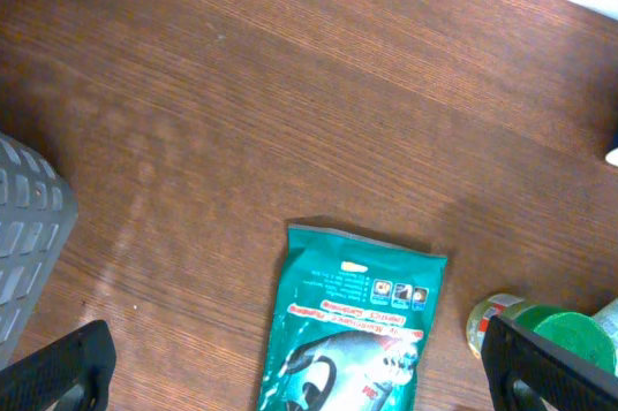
<question>I need to center on the green packet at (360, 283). Shift left or right?
A) right
B) left</question>
<answer>A</answer>
<question>Fingertips to the green-lidded jar: how far?
A) 248 mm
B) 374 mm
C) 164 mm
D) 109 mm</question>
<answer>A</answer>
<question>how far till the fingertips are even with the green packet
A) 290 mm
B) 182 mm
C) 741 mm
D) 464 mm</question>
<answer>B</answer>
